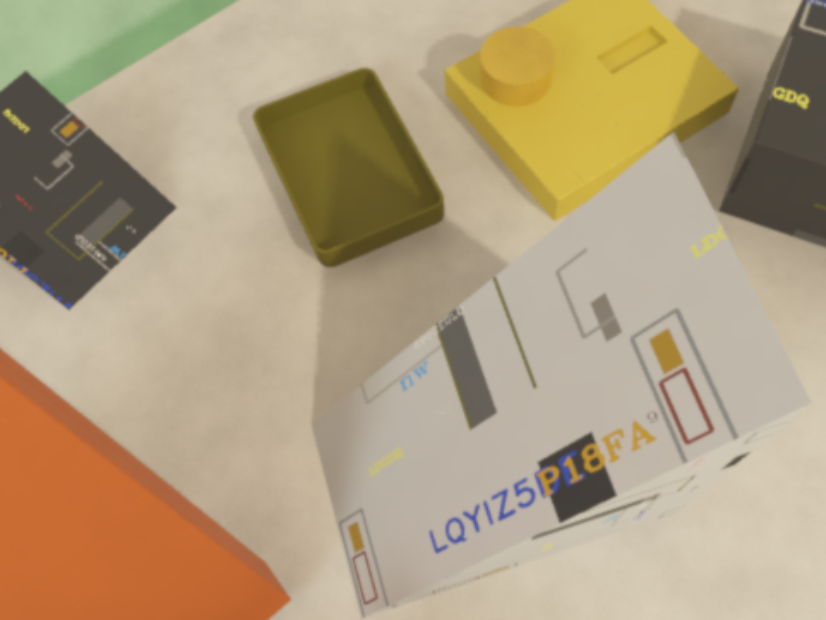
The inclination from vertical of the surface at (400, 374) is 44 degrees.
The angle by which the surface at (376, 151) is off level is 0 degrees.
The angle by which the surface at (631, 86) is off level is 0 degrees.
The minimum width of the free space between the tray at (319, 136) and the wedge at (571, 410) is 7.6 cm.
